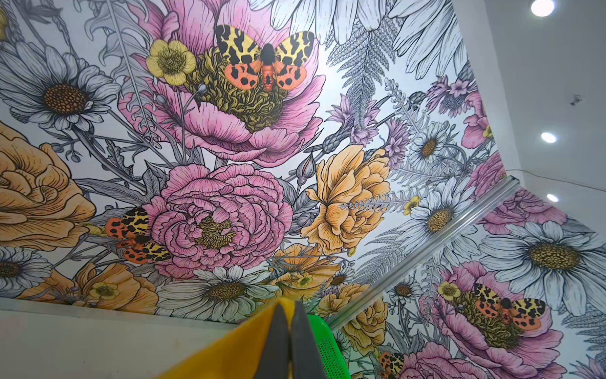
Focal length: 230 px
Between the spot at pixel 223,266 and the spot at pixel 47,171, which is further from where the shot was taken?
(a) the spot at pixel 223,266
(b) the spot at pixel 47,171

(a) the spot at pixel 223,266

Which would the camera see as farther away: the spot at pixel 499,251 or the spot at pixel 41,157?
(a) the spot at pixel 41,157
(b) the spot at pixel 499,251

(b) the spot at pixel 499,251

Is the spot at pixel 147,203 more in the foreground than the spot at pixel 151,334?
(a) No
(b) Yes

(b) Yes

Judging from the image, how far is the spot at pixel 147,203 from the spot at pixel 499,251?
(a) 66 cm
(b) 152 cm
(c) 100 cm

(c) 100 cm

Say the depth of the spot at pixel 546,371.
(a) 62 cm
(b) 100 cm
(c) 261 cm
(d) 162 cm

(a) 62 cm

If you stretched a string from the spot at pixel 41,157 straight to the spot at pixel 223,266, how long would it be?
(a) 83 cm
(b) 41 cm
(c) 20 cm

(b) 41 cm

